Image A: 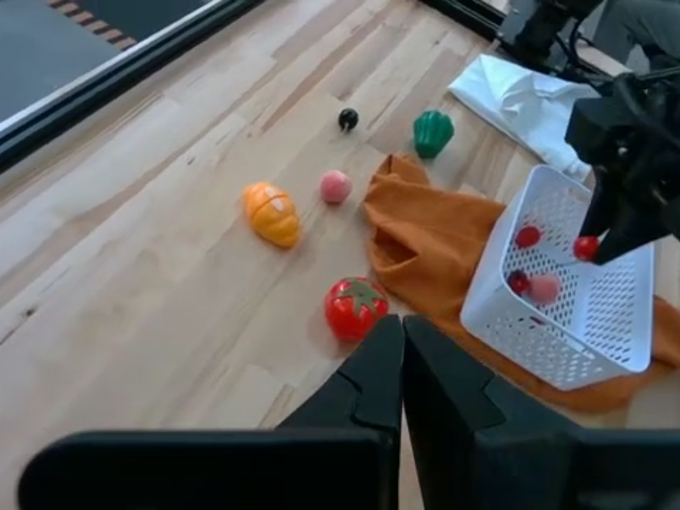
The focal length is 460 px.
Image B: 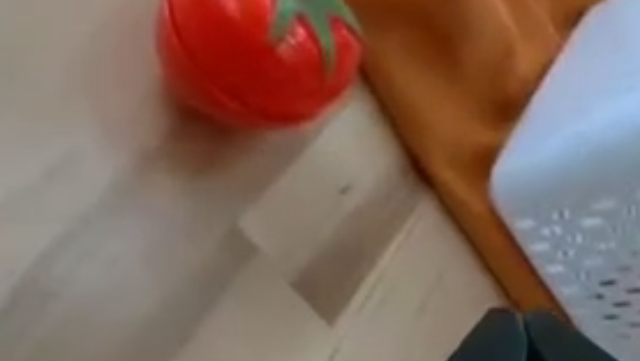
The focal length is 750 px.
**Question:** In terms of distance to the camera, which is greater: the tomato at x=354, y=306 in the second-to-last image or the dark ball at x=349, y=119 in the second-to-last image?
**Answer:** dark ball

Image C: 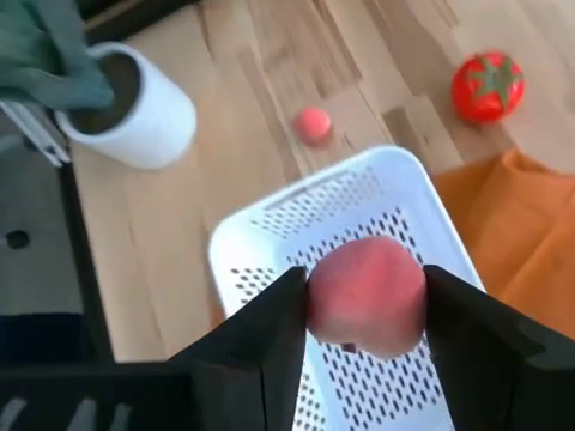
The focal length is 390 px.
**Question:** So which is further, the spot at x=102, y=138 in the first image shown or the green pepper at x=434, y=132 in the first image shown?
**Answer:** green pepper at x=434, y=132 in the first image shown

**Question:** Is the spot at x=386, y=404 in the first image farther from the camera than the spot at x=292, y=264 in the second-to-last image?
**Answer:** nope

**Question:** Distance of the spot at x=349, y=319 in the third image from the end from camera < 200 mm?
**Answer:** nope

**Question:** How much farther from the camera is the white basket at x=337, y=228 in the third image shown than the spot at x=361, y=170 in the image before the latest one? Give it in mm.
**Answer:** 57

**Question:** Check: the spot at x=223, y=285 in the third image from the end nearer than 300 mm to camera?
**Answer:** nope

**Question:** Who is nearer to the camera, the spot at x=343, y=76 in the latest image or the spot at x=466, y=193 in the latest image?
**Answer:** spot at x=466, y=193 in the latest image

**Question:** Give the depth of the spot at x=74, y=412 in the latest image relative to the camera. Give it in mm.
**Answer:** 38

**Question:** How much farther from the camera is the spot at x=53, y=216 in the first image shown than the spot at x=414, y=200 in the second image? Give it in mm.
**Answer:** 127

